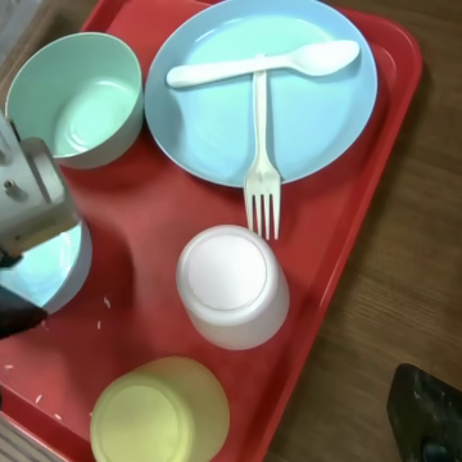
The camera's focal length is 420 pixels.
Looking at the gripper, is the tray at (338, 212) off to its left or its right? right
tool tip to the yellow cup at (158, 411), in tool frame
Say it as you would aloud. left by one inch, down by four inches and forward by three inches
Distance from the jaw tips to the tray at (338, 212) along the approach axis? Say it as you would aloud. nine inches
